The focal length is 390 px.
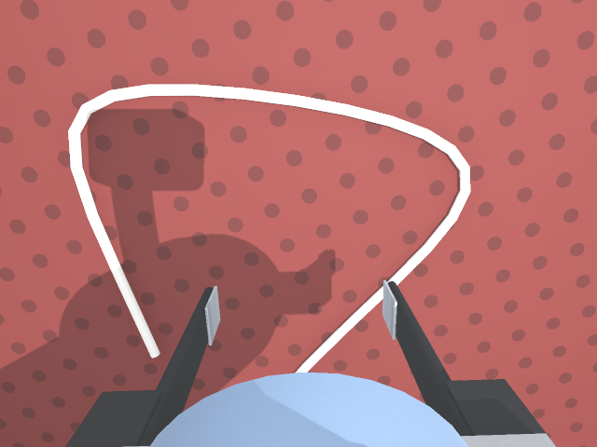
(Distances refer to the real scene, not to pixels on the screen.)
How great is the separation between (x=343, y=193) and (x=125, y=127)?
0.374 ft

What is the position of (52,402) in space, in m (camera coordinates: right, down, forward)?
(-0.152, 0.111, 0.241)

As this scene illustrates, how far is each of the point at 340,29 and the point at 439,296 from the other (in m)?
0.153

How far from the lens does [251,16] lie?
178 millimetres

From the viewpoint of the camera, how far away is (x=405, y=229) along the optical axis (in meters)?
0.212

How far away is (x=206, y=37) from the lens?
0.592 feet

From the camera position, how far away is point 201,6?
176 mm

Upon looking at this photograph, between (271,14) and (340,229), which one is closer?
(271,14)

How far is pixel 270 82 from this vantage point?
18.7 centimetres

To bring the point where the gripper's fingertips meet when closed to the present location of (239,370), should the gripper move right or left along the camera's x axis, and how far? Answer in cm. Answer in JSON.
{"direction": "left", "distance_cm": 3.7}

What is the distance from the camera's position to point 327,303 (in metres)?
0.224

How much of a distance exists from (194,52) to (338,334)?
167mm

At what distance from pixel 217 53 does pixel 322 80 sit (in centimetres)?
5.1

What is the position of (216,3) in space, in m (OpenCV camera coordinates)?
(-0.037, -0.100, 0.176)

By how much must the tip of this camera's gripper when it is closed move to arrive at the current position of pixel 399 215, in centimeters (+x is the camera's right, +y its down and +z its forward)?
(5.3, -3.3, 6.2)

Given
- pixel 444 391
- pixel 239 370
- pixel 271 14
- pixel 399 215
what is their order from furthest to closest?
1. pixel 239 370
2. pixel 399 215
3. pixel 271 14
4. pixel 444 391

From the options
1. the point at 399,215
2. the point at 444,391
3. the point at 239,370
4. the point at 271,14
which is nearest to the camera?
the point at 444,391

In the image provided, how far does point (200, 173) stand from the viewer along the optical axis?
200mm

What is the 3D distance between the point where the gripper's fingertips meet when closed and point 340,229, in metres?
0.072

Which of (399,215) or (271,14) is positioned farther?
(399,215)

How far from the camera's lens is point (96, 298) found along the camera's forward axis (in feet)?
0.722

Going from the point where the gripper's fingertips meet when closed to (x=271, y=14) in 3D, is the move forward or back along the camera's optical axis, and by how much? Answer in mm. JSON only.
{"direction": "forward", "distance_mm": 31}

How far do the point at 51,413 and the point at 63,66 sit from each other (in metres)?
0.206

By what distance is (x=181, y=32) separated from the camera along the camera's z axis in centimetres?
17.9

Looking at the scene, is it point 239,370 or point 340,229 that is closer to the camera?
point 340,229

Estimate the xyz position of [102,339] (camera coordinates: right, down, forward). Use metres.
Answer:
(-0.115, 0.068, 0.228)

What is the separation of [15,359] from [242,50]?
0.221m
